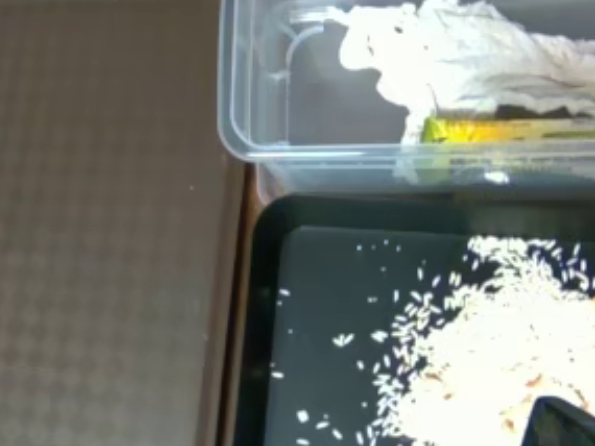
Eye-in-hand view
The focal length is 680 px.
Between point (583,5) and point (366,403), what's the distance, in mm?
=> My estimate is 256 mm.
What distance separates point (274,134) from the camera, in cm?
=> Estimated at 38.8 cm.
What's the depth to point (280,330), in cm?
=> Roughly 39.5 cm.
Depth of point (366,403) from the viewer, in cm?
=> Depth: 38.1 cm.
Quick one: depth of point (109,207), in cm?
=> About 42.0 cm.
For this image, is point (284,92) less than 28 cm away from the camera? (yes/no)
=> No
